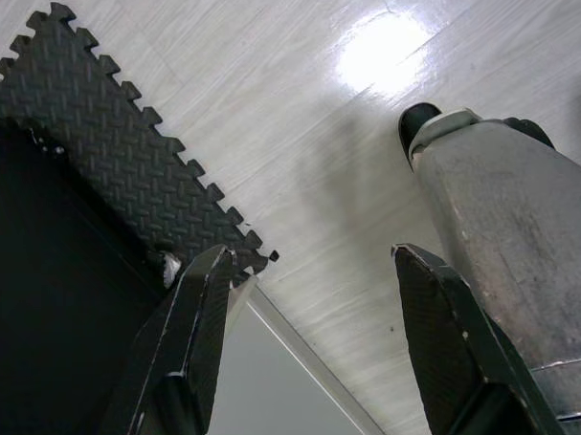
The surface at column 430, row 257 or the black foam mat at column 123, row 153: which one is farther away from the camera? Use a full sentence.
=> Of the two, the surface at column 430, row 257 and the black foam mat at column 123, row 153, the farther is the black foam mat at column 123, row 153.
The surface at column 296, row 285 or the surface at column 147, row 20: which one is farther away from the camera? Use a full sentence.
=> Of the two, the surface at column 296, row 285 and the surface at column 147, row 20, the farther is the surface at column 296, row 285.
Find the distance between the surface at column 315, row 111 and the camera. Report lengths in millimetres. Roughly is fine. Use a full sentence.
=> The scene depth at the surface at column 315, row 111 is 590 millimetres.
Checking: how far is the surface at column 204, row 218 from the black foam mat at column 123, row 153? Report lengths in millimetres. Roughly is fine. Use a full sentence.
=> The black foam mat at column 123, row 153 lies at a distance from the surface at column 204, row 218 of about 165 millimetres.
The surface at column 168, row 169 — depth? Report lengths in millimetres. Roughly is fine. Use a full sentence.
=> The picture puts the surface at column 168, row 169 at a depth of 635 millimetres.
